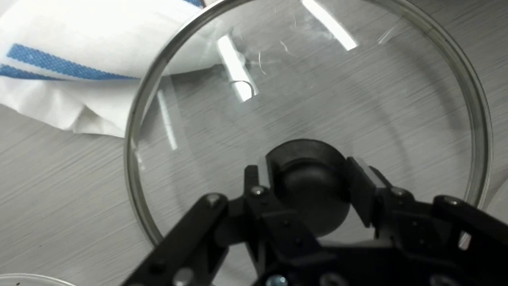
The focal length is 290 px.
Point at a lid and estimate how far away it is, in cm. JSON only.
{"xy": [344, 72], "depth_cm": 23.7}
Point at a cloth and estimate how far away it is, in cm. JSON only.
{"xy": [81, 46], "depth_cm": 19.0}
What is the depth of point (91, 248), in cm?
29.1
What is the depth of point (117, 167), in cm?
27.0
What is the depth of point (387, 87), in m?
0.24
